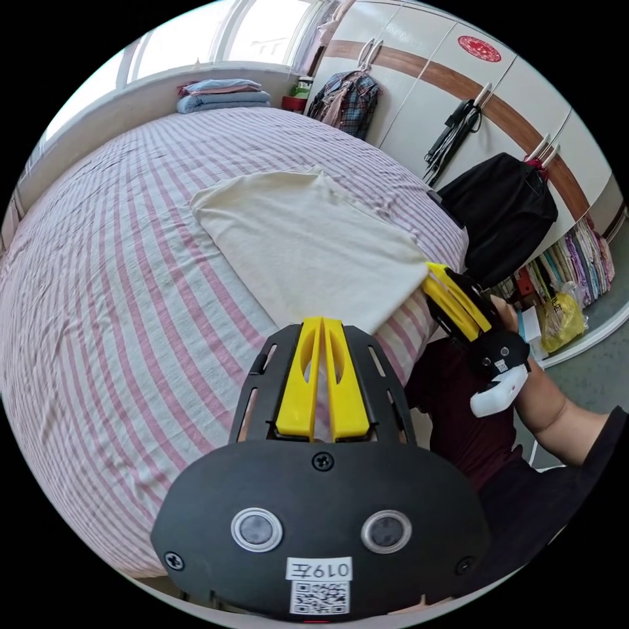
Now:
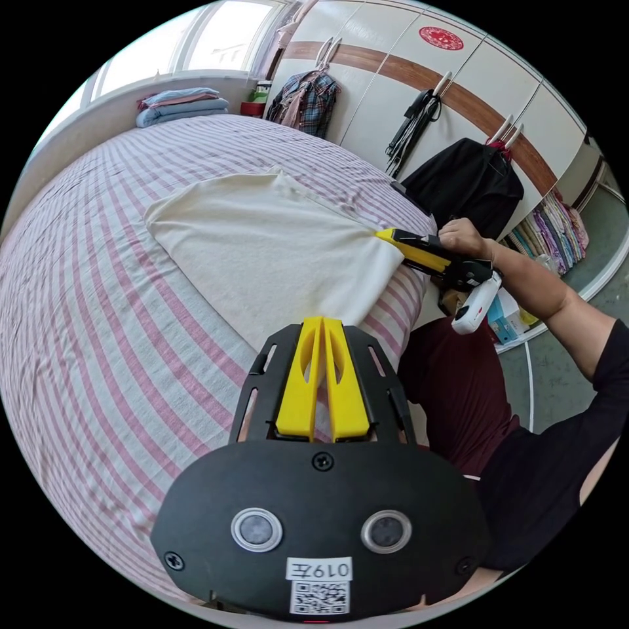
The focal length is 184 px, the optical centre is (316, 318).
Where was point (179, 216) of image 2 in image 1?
[224, 206]
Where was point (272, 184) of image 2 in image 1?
[312, 184]
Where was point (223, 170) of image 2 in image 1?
[266, 164]
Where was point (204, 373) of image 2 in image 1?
[237, 349]
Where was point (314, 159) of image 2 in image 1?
[354, 161]
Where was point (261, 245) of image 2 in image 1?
[299, 242]
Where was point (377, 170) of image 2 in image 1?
[415, 177]
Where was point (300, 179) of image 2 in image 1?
[339, 180]
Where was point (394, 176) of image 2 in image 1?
[431, 184]
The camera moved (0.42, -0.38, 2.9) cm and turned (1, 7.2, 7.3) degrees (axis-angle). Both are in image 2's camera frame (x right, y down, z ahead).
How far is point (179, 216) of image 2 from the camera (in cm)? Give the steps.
Match in image 1: (224, 206)
Lens distortion: too large to triangulate
Depth ≈ 24.5 cm
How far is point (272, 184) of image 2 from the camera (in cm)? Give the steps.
Match in image 1: (312, 184)
Lens distortion: too large to triangulate
Depth ≈ 36.6 cm
